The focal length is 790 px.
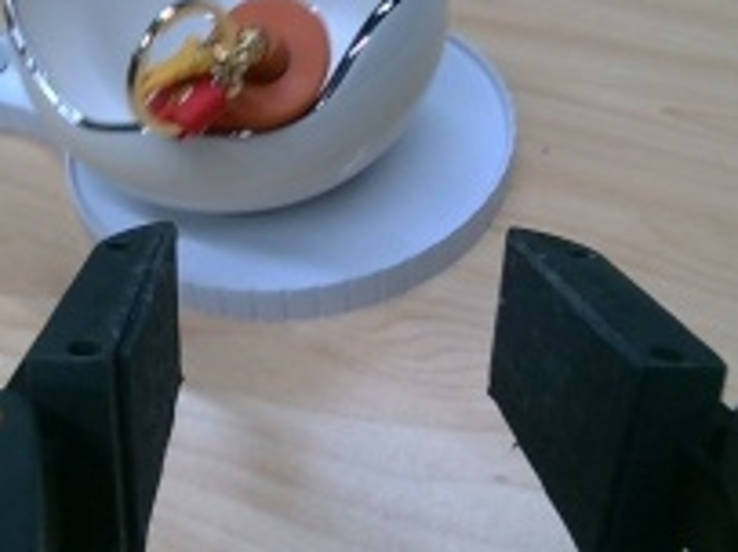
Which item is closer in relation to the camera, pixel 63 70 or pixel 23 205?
pixel 63 70

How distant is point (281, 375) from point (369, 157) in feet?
0.23

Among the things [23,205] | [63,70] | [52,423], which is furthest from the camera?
[23,205]

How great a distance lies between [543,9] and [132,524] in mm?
341

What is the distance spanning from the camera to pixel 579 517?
0.290ft

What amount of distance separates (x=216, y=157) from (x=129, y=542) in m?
0.15

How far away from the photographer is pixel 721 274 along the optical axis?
10.54 inches

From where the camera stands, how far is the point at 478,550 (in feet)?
0.69

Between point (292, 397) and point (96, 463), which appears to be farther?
point (292, 397)

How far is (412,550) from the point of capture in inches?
8.22

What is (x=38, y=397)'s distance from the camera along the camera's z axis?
71 millimetres

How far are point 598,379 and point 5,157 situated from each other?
0.955 feet

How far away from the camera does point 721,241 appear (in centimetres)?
27.7

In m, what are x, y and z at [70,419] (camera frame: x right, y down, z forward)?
(-0.028, 0.014, 0.072)

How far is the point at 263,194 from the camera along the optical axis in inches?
9.04

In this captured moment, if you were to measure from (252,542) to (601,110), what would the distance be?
0.21 meters

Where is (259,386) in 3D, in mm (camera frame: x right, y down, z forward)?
(-34, 34, 240)

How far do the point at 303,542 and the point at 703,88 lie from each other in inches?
9.41

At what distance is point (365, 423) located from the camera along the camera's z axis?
0.23 meters

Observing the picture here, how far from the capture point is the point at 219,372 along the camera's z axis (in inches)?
9.56

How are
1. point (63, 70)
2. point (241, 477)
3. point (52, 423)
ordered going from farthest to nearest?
point (63, 70), point (241, 477), point (52, 423)

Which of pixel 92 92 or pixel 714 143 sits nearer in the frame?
pixel 92 92

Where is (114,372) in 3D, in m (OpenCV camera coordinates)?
(-0.024, 0.009, 0.073)
